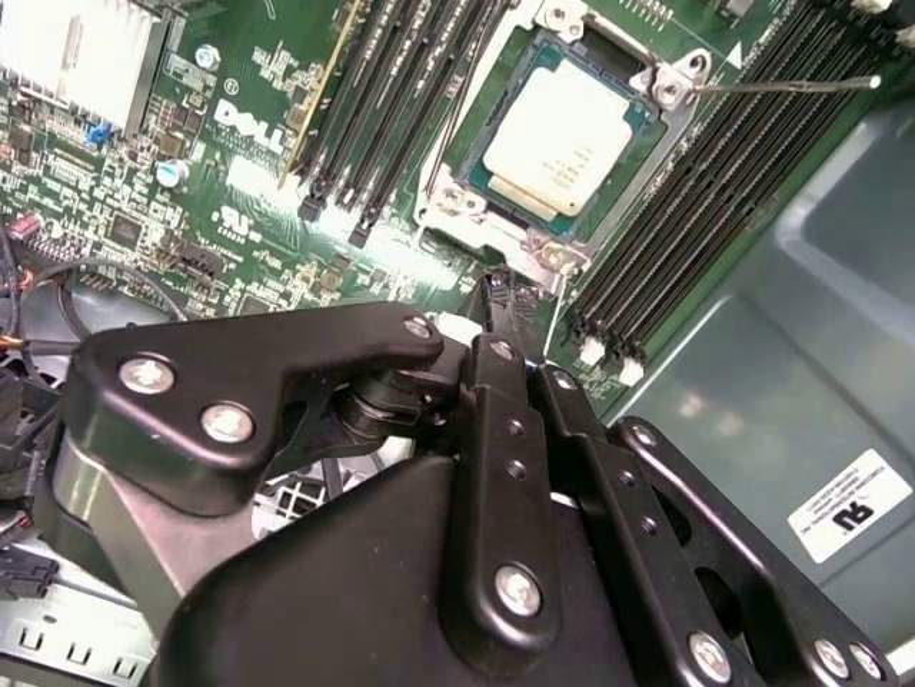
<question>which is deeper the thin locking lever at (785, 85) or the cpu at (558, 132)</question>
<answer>The cpu</answer>
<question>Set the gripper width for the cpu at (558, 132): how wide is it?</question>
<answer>0.042 metres</answer>
